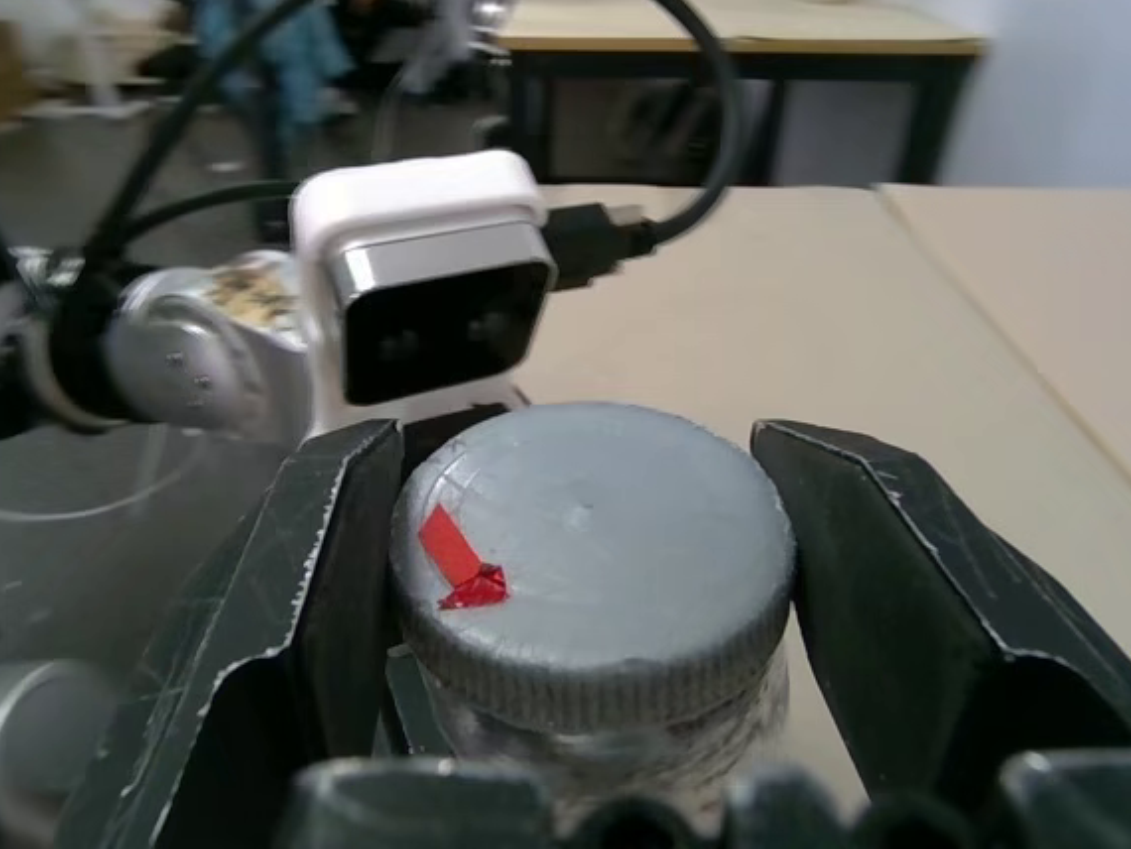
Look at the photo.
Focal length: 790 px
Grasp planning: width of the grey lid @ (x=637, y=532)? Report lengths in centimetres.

About 4.2cm

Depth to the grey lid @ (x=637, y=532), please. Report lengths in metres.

About 0.085m

